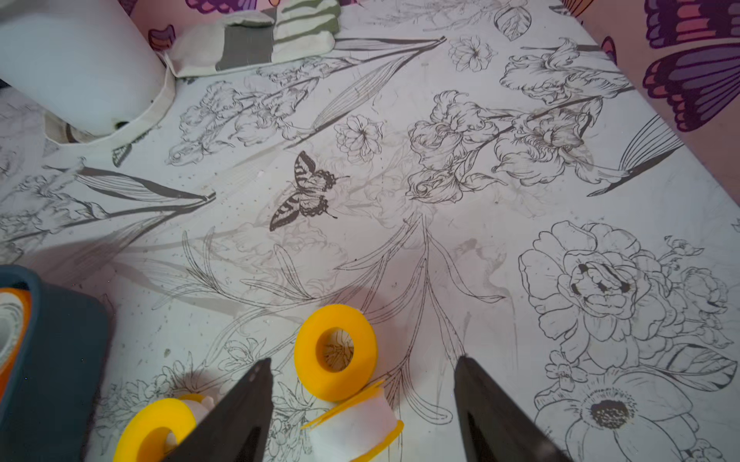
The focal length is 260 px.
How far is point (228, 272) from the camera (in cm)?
24.1
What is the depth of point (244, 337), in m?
0.216
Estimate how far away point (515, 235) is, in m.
0.225
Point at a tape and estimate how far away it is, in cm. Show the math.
Pixel: (332, 385)
Edges: (300, 379), (370, 325)
Size in pixels = √((370 − 300)² + (379 − 325)²) = 88 px
True size ≈ 5.8 cm
Depth = focal length × true size ÷ size in pixels = 260 × 5.8 ÷ 88 = 17.1 cm
